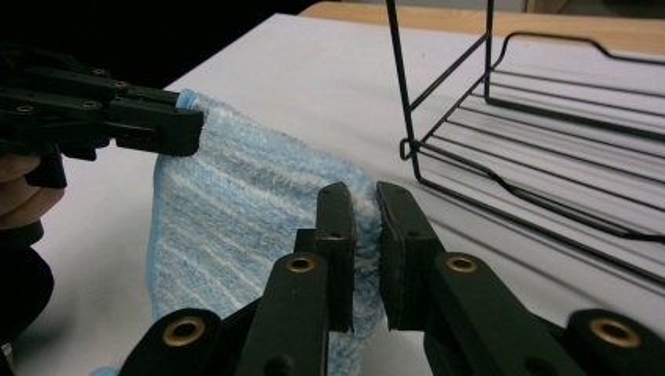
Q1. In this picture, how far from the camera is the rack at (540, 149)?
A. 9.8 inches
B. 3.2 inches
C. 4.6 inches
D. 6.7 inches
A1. A.

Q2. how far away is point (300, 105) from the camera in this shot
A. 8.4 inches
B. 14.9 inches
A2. B.

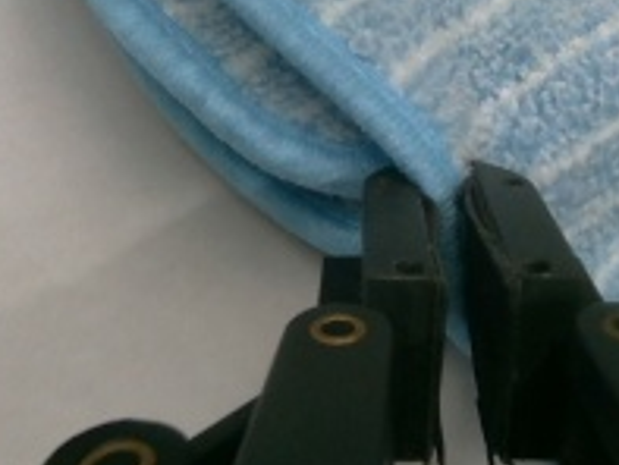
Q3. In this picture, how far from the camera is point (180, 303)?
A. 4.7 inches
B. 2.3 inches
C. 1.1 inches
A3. A.

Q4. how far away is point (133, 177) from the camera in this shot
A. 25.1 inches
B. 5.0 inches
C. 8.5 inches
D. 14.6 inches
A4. B.

